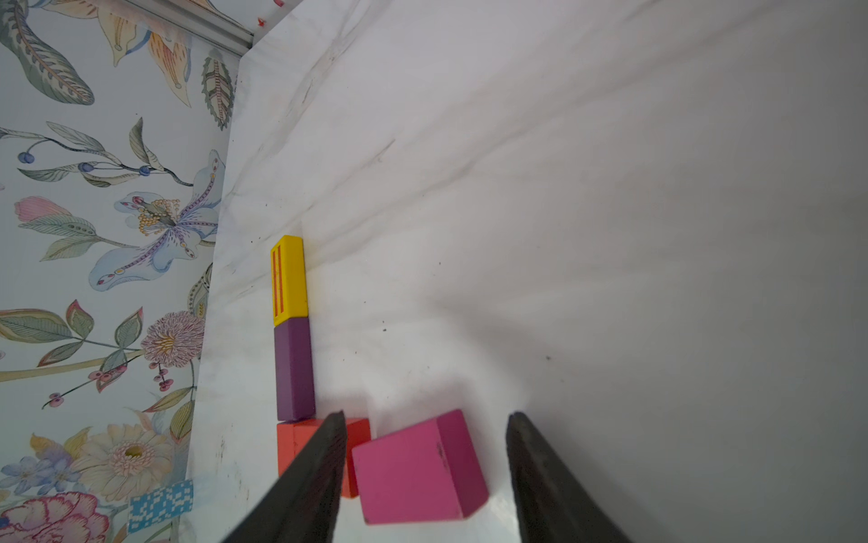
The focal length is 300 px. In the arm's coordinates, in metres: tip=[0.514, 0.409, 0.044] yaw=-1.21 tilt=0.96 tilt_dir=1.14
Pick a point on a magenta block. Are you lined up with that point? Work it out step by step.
Magenta block: pixel (409, 470)
Spot straight below the gripper: (465, 418)
Error right in the image ≈ -0.019 m
Error up in the image ≈ -0.019 m
Image right, in the arm's axes = (cos(yaw), sin(yaw)) = (cos(-1.21), sin(-1.21)) = (0.353, -0.936)
Image up, in the arm's axes = (-sin(yaw), cos(yaw)) = (0.936, 0.353)
Move = error right · image right + error up · image up = -0.019 · (0.353, -0.936) + (-0.019) · (0.936, 0.353) = (-0.024, 0.011) m
Target = tip + move = (0.514, 0.409) + (-0.024, 0.011) = (0.490, 0.420) m
Length of the move = √((-0.024)² + 0.011²) = 0.026 m
Lined up (within 0.02 m)? 0.026 ≥ 0.02, so no
